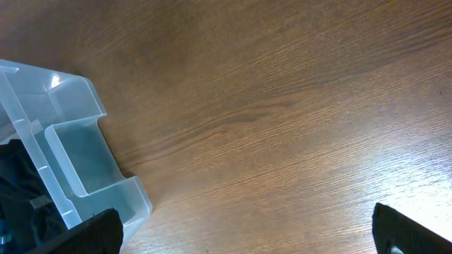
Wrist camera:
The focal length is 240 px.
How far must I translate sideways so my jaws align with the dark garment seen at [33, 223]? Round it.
Left: 29 centimetres.
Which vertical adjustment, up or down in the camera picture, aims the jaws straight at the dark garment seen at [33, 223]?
Down.
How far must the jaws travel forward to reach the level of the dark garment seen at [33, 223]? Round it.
18 centimetres.
